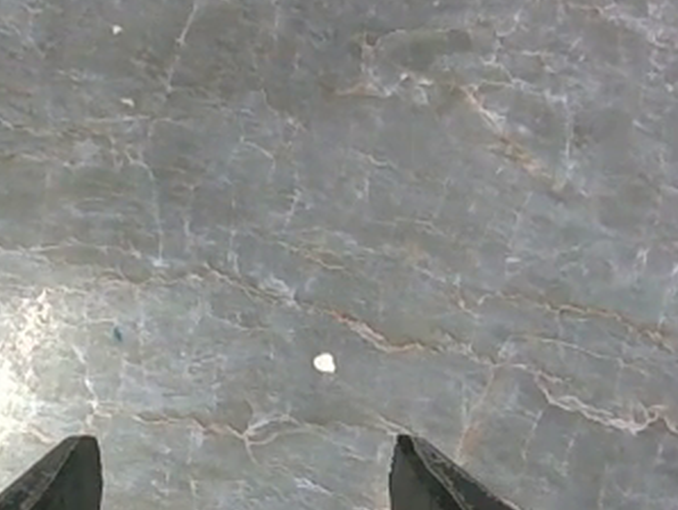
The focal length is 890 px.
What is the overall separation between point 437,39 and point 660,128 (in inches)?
3.19

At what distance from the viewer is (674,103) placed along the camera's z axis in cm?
31.8

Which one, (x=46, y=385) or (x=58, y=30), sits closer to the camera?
(x=46, y=385)

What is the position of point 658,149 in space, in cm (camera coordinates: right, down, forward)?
(10.7, -3.5, 31.5)

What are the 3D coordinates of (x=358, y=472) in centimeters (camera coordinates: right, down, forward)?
(0.6, 7.2, 29.2)

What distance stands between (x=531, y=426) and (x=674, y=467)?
49 millimetres

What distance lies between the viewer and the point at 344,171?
0.31 m

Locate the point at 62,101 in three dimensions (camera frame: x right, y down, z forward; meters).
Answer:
(-0.096, -0.053, 0.307)

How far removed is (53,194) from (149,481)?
0.10m

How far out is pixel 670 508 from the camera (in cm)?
29.6

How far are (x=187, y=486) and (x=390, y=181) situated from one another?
123 mm

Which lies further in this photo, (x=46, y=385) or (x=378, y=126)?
(x=378, y=126)

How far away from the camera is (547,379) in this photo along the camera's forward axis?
11.83 inches

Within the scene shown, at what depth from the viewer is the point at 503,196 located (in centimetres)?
31.0

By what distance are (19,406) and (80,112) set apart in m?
0.10

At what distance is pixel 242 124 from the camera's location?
309 millimetres

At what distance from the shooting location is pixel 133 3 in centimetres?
31.4

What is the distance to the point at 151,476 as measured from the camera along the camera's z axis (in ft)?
0.94

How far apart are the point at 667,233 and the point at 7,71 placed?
232 mm

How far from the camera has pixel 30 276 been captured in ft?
0.97
